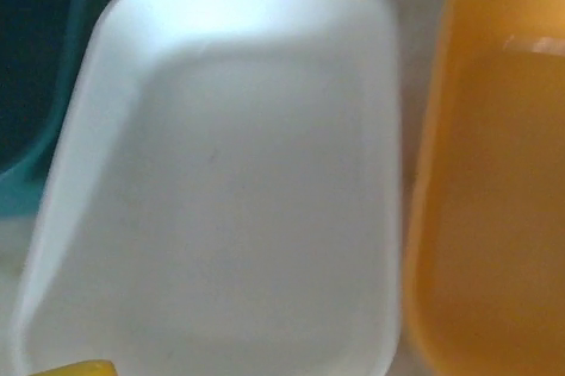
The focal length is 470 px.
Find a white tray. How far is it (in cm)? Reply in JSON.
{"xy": [213, 250], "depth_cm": 27.1}
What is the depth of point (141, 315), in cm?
26.0
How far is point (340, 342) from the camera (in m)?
0.25
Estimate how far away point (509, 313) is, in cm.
25.2
